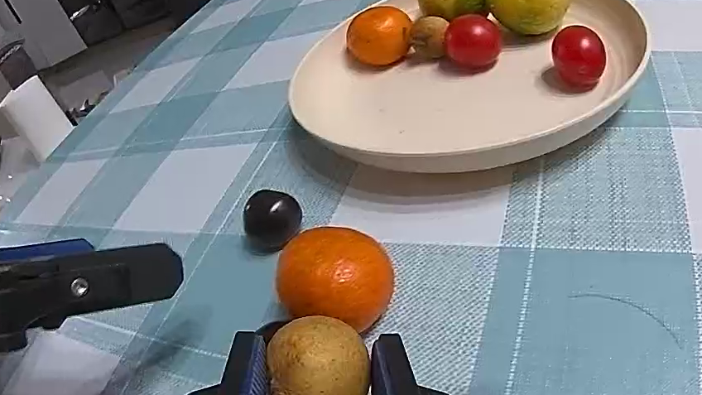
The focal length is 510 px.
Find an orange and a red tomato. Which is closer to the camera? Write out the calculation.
Orange: at (335, 273), depth ≈ 15.7 cm
Red tomato: at (579, 52), depth ≈ 20.4 cm
Compare the depths: 15.7 < 20.4
Answer: orange
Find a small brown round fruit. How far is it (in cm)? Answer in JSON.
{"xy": [317, 358], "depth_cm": 11.7}
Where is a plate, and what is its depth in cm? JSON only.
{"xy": [418, 116], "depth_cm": 25.1}
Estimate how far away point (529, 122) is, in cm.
21.6
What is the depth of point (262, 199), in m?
0.22
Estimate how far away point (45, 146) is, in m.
0.66
